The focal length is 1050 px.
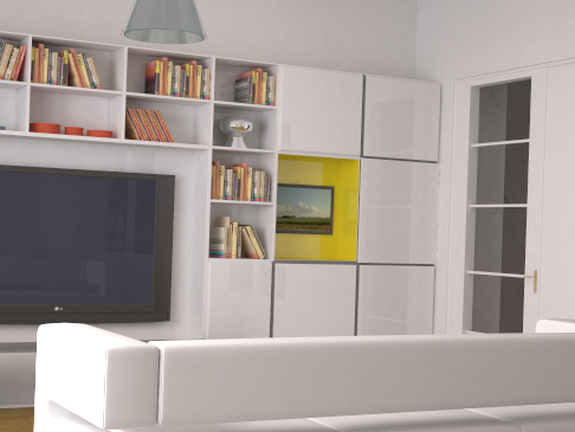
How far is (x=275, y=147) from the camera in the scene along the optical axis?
7.85 meters

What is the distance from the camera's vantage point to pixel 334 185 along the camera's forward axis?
27.6 ft

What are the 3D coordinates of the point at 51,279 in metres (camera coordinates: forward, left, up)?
(7.23, 1.64, -0.44)

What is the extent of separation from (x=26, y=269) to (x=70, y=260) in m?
0.31

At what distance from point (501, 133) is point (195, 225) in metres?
2.69

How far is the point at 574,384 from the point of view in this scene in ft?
13.6

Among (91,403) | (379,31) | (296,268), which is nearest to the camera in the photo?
(91,403)

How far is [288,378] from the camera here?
3532 mm

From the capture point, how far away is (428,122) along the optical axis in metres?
8.48

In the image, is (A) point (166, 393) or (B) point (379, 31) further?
(B) point (379, 31)

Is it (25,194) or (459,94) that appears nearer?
(25,194)

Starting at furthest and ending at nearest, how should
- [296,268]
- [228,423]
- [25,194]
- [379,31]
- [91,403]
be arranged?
1. [379,31]
2. [296,268]
3. [25,194]
4. [228,423]
5. [91,403]

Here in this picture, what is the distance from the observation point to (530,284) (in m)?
7.51

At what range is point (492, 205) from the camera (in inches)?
314

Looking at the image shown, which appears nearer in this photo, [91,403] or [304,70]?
[91,403]

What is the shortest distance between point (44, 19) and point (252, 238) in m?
2.16

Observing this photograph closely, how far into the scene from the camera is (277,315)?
7.82m

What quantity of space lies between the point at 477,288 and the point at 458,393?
474cm

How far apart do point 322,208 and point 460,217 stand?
3.57 ft

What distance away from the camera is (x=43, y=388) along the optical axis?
382 cm

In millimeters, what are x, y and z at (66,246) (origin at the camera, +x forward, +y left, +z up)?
(7285, 1539, -215)

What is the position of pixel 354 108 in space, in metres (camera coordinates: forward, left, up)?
(8.14, -0.52, 0.83)

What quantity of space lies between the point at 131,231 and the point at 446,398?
4.08 m
